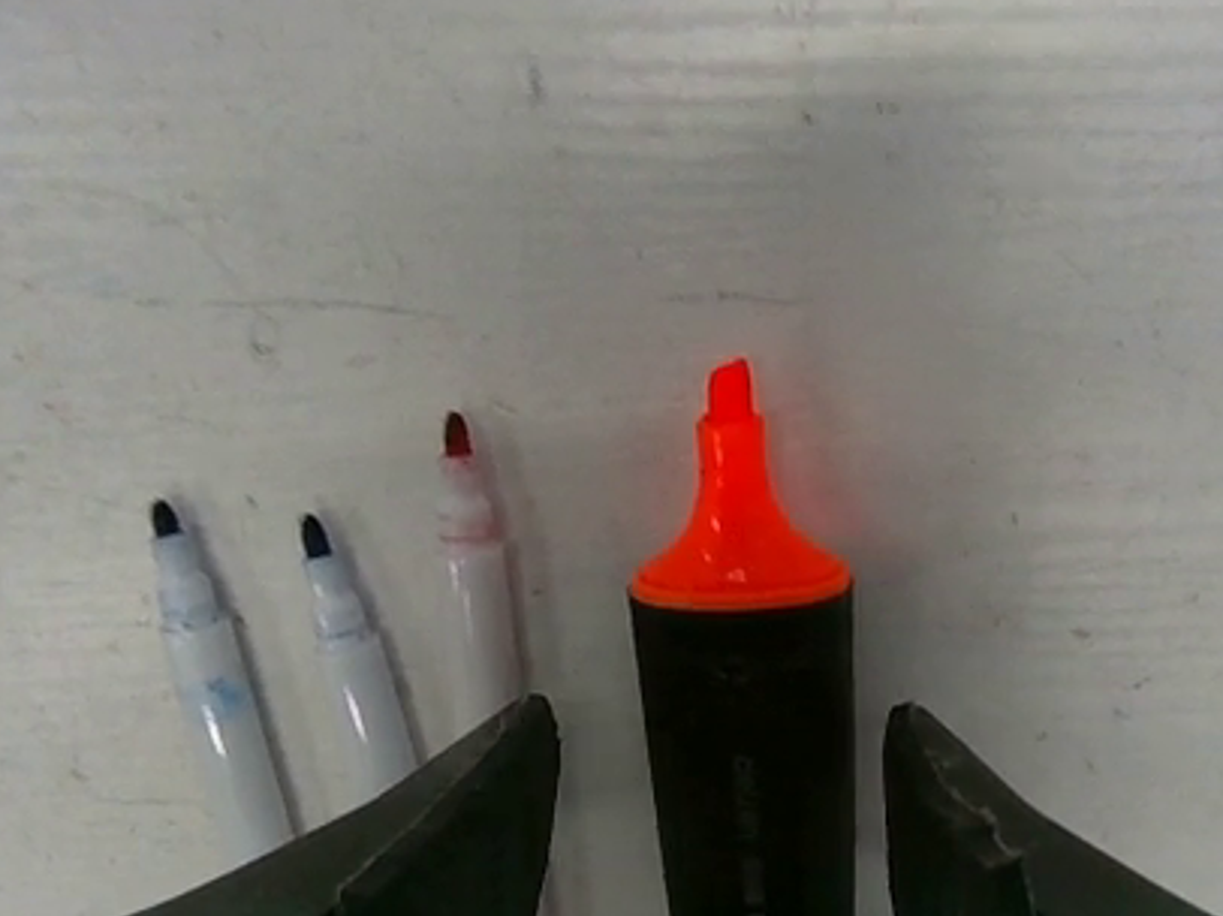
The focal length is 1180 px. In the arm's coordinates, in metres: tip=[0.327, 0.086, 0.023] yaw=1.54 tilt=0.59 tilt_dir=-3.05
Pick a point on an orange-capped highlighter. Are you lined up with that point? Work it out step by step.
Orange-capped highlighter: pixel (742, 613)
Spot straight below the gripper: (716, 733)
Error right in the image ~ 0.004 m
Error up in the image ~ 0.018 m
Image right, in the arm's axes = (cos(yaw), sin(yaw)) = (cos(1.54), sin(1.54)) = (0.031, 1.000)
Image up, in the arm's axes = (-sin(yaw), cos(yaw)) = (-1.000, 0.031)
Move = error right * image right + error up * image up = 0.004 * (0.031, 1.000) + 0.018 * (-1.000, 0.031) = (-0.018, 0.005) m
Target = tip + move = (0.327, 0.086) + (-0.018, 0.005) = (0.309, 0.091) m
Distance to move = sqrt((-0.018)**2 + 0.005**2) = 0.019 m
Lined up (within 0.02 m)? 0.019 < 0.02, so yes
